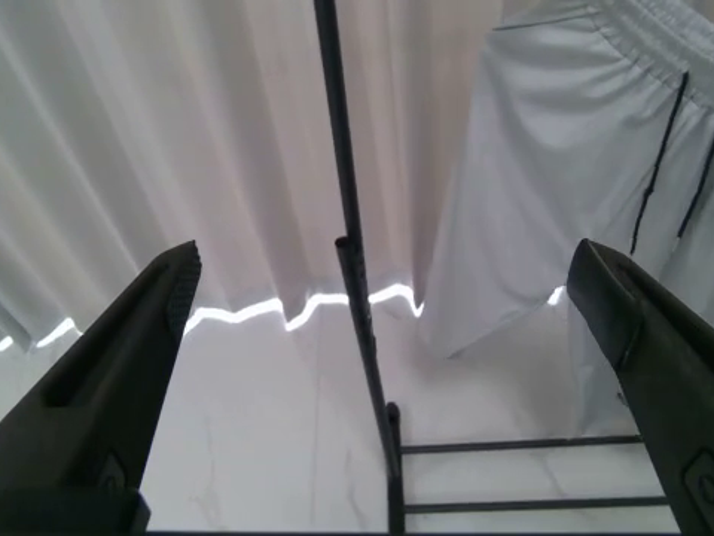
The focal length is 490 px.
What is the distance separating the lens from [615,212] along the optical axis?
23.83 inches

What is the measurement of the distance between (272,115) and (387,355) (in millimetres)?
732

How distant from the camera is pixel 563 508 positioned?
3.518ft

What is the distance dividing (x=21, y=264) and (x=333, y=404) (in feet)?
3.463

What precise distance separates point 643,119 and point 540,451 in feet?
2.900

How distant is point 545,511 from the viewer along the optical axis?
1075mm

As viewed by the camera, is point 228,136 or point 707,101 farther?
point 228,136

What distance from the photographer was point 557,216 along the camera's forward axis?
68.5 cm

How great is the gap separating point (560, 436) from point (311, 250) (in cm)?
87.1

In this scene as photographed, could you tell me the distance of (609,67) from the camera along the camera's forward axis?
52.7 cm

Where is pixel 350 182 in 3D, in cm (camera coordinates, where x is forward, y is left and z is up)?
(60.9, 0.8, 10.7)

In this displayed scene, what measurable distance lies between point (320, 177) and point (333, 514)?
85.2 cm

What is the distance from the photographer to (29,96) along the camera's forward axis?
109.6cm

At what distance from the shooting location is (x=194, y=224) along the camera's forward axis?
55.63 inches

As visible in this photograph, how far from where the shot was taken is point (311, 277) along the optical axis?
161.6 centimetres

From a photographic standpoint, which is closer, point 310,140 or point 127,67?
point 127,67

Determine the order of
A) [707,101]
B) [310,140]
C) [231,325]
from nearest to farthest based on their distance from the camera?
1. [707,101]
2. [310,140]
3. [231,325]

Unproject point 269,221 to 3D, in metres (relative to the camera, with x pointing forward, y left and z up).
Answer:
(1.393, 0.249, 0.134)

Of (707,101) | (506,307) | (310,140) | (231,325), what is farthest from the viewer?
(231,325)

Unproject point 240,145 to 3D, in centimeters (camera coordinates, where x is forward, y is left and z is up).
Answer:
(120.2, 28.9, 30.5)

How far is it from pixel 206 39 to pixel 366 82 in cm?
36.7

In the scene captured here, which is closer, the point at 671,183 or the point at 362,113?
the point at 671,183

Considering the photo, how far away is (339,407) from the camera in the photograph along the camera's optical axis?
131.4 centimetres
